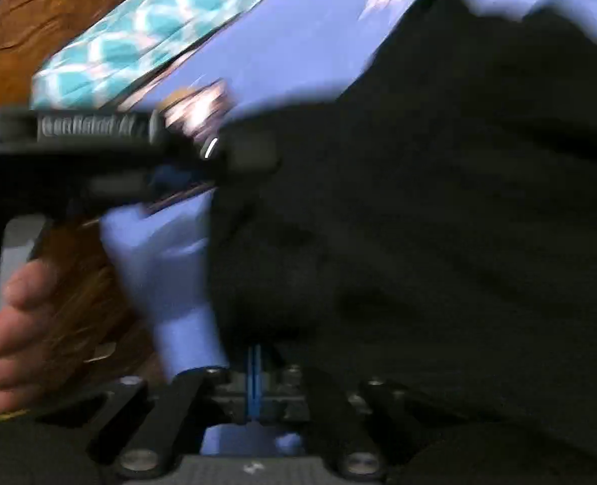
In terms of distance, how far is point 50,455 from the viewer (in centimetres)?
4.6

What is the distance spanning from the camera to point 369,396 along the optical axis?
0.282 feet

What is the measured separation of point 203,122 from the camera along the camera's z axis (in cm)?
35.6

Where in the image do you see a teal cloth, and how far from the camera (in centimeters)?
[158, 31], 55.9 centimeters

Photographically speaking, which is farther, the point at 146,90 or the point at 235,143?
the point at 146,90

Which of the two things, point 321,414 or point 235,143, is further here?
point 235,143

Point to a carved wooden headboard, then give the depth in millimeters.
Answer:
(48, 25), 634 millimeters

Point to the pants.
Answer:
(460, 217)

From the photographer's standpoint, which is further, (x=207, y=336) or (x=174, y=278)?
(x=174, y=278)

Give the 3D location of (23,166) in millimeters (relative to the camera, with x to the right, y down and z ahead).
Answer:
(-118, -36, 129)

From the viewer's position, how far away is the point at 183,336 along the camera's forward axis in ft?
0.728

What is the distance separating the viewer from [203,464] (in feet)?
0.175

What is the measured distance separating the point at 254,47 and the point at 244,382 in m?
0.460

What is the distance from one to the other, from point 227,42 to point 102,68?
233mm

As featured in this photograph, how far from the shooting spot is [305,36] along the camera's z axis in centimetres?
40.6

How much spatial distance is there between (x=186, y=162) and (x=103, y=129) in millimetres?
46

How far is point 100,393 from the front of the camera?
2.94 inches

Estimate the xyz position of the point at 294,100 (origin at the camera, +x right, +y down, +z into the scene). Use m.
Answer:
(-0.001, -0.124, 0.313)

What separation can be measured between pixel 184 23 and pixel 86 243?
43.4 centimetres

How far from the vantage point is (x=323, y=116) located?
27.7 cm
